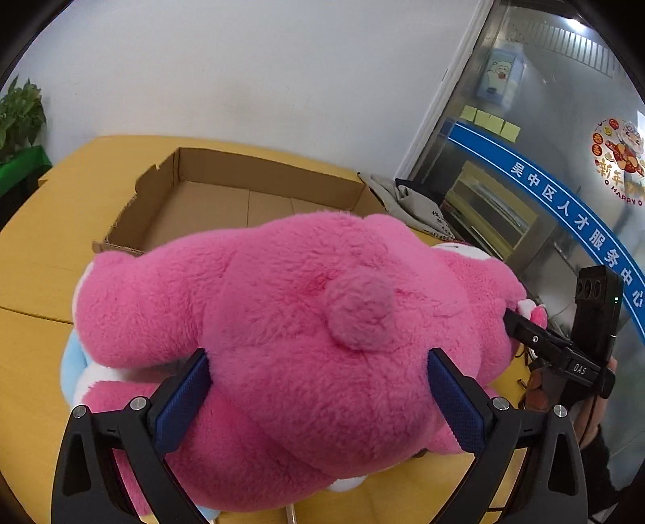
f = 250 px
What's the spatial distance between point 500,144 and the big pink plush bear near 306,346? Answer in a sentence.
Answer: The actual distance between point 500,144 and the big pink plush bear near 306,346 is close to 107.0 cm.
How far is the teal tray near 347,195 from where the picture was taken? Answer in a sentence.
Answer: I can't answer that: there isn't a teal tray in the photo.
